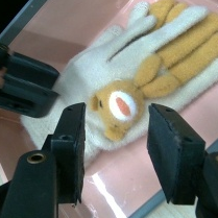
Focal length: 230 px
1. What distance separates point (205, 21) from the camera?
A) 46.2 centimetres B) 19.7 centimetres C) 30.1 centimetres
B) 19.7 centimetres
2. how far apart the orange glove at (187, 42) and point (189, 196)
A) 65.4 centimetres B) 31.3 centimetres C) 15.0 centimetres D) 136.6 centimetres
C) 15.0 centimetres
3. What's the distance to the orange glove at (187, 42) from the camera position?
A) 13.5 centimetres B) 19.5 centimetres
B) 19.5 centimetres
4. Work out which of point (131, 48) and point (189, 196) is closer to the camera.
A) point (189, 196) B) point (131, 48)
A) point (189, 196)
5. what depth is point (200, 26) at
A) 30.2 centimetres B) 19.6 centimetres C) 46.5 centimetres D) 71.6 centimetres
B) 19.6 centimetres
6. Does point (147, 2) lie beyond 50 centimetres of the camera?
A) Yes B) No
B) No
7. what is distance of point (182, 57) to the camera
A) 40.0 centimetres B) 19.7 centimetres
B) 19.7 centimetres
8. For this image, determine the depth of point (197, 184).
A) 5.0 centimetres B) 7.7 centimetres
B) 7.7 centimetres
